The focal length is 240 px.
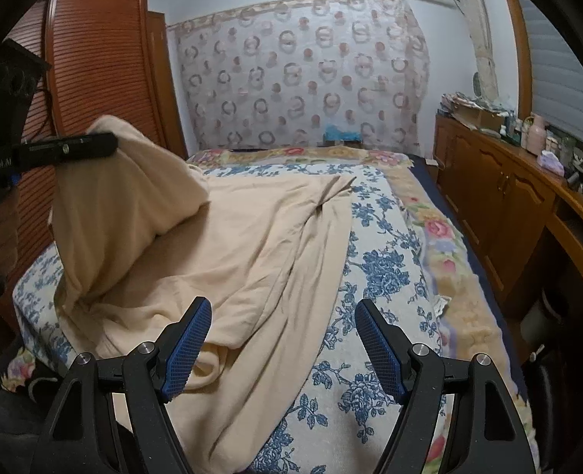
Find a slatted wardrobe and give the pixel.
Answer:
(96,78)

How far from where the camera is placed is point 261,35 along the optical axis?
1.529 meters

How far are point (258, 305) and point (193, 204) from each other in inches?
6.51

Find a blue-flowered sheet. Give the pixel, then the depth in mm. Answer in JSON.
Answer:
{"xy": [378, 272], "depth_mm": 219}

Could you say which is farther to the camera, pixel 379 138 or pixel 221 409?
pixel 379 138

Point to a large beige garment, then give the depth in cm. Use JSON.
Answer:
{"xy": [250, 245], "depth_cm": 24.7}

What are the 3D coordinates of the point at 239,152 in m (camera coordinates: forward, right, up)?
(1.531, -0.351, 0.578)

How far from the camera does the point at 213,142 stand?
223.6 centimetres

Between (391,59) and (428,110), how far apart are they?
22.09 inches

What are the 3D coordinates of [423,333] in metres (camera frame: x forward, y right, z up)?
(0.158, 0.106, -0.076)

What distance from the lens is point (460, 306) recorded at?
452mm

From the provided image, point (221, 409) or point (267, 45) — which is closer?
point (221, 409)

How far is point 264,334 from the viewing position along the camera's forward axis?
0.544ft

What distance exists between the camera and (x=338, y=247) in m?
0.245

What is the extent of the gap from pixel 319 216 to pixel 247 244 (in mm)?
99

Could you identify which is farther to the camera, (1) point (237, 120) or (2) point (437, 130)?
(1) point (237, 120)

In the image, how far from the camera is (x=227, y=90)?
1.892m

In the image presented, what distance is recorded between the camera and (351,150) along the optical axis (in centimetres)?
138.5

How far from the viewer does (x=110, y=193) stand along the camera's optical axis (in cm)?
15.7

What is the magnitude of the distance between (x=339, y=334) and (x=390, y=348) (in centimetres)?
10.2
